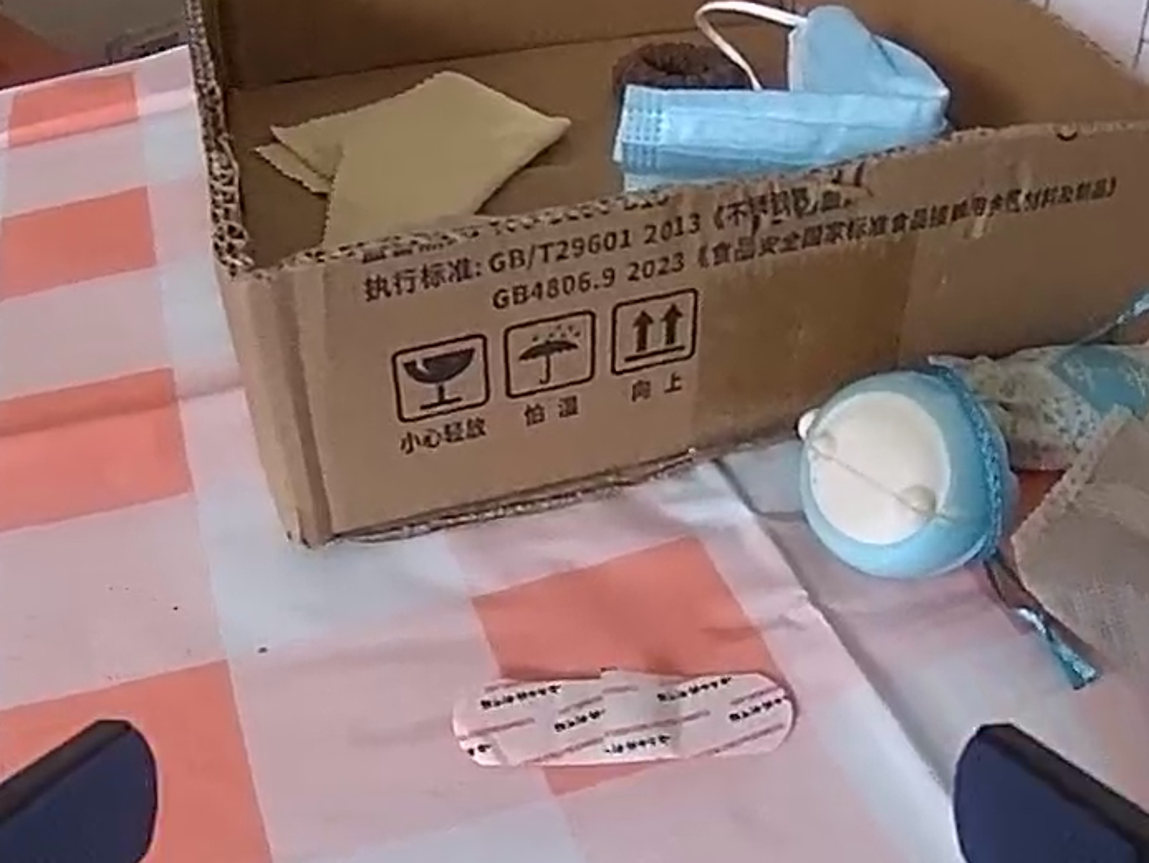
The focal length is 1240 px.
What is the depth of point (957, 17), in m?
0.391
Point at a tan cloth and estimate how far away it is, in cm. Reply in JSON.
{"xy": [414, 151], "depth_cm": 37.9}
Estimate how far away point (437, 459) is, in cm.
27.4
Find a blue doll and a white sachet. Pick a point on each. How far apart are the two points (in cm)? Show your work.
Blue doll: at (894, 482), depth ≈ 24.7 cm
White sachet: at (629, 723), depth ≈ 24.3 cm
Gap in the image plane ≈ 7.3 cm
Depth gap = 24.7 − 24.3 = 0.4 cm
Distance = √(gap in the image plane² + depth gap²) = √(7.3² + 0.4²) = 7.3 cm
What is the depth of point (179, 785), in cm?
23.4
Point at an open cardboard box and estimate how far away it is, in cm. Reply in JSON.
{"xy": [737, 342], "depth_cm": 27.9}
